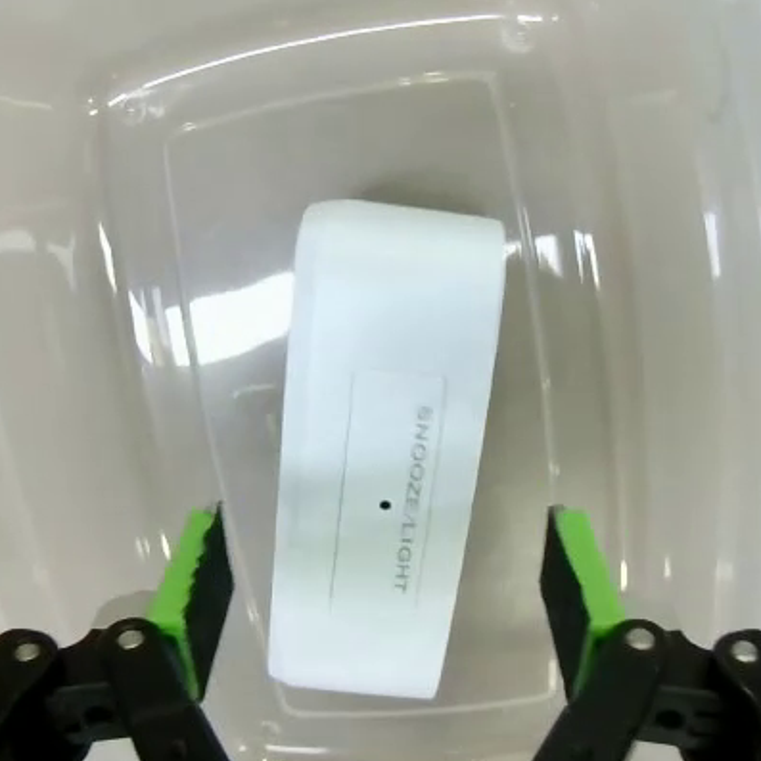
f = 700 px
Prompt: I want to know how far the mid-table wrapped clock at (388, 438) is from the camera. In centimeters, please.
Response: 15.6 cm, roughly.

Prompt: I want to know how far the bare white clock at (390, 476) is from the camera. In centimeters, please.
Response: 15.8 cm, roughly.

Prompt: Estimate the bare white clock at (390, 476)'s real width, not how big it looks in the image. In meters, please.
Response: Roughly 0.046 m.

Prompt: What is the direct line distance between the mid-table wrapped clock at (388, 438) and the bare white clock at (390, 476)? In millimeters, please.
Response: I get 9 mm.

